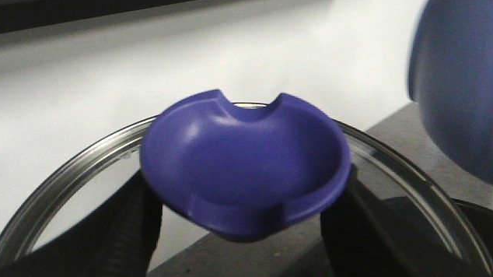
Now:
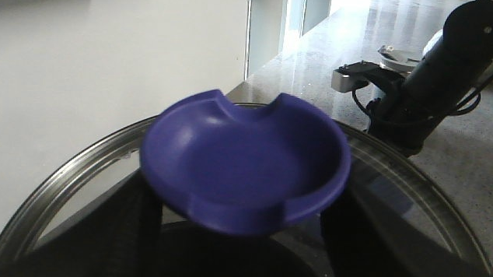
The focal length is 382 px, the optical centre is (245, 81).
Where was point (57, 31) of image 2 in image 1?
[307, 29]
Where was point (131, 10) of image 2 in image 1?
[356, 13]
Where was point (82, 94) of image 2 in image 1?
[313, 82]
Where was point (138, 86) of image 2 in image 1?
[350, 80]
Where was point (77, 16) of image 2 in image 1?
[320, 17]
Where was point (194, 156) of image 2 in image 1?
on the gripper
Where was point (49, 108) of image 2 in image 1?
[292, 90]
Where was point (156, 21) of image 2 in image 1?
[373, 23]
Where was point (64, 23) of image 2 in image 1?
[312, 23]
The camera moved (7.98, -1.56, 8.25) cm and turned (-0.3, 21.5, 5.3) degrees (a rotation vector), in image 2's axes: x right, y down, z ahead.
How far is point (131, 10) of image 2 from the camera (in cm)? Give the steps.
Match in image 1: (356, 13)
Lens distortion: small
Corrected for the turn = (356, 13) rotated by (0.3, -21.5, -5.3) degrees = (203, 10)
Parallax in x = 203 - 131 = 72 px
Pixels from centre = 203 - 245 = -42 px
Depth = (focal length × move right - pixels from centre × move ahead) / parallax = (382 × 7.98 - (-42) × 8.25) / 72 = (3048.36 - (-346.5)) / 72 = 3394.86 / 72 = 47.2 cm
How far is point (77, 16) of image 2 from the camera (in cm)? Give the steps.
Match in image 1: (320, 17)
Lens distortion: small
Corrected for the turn = (320, 17) rotated by (0.3, -21.5, -5.3) degrees = (169, 15)
Parallax in x = 169 - 77 = 92 px
Pixels from centre = 169 - 245 = -76 px
Depth = (focal length × move right - pixels from centre × move ahead) / parallax = (382 × 7.98 - (-76) × 8.25) / 92 = (3048.36 - (-627)) / 92 = 3675.36 / 92 = 39.9 cm
